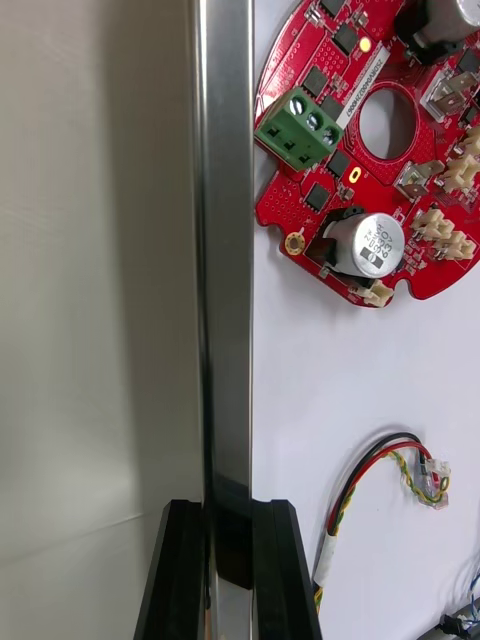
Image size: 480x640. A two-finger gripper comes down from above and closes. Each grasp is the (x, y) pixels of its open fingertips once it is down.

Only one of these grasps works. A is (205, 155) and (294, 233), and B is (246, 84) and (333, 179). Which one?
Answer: B

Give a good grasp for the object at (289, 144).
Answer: [[246, 88], [335, 171]]

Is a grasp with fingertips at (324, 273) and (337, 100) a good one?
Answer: No

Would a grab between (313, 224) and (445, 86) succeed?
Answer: No

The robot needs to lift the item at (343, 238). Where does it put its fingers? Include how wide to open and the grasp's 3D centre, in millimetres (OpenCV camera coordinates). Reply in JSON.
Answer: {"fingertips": [[346, 298], [362, 178]], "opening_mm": 44, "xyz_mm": [45, -29, 144]}

